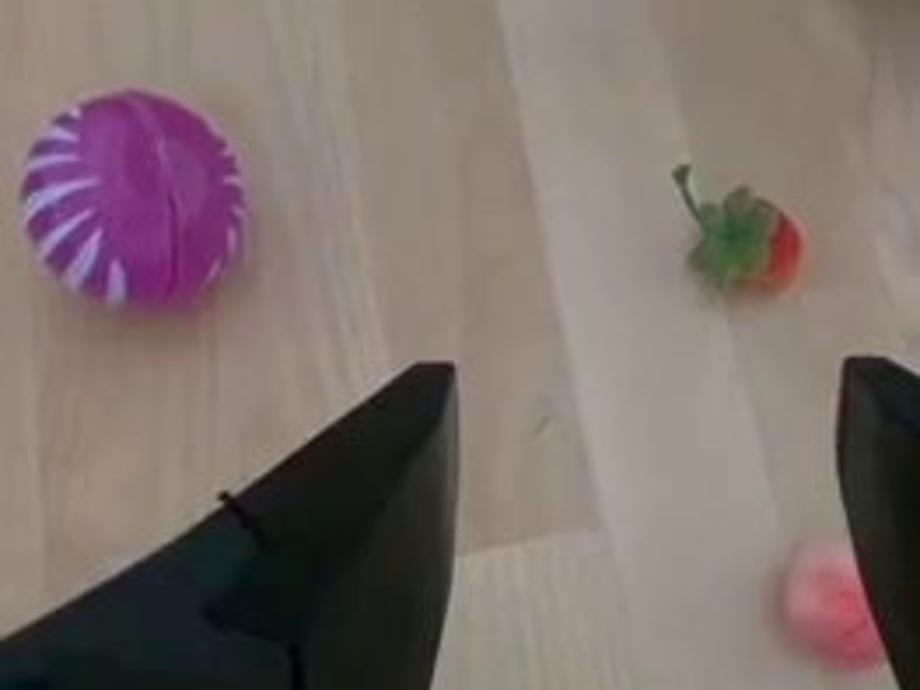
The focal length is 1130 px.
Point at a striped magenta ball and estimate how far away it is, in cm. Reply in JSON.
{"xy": [134, 197], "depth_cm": 27.6}
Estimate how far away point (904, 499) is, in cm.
8.9
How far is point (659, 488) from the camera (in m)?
0.295
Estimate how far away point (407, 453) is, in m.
0.083
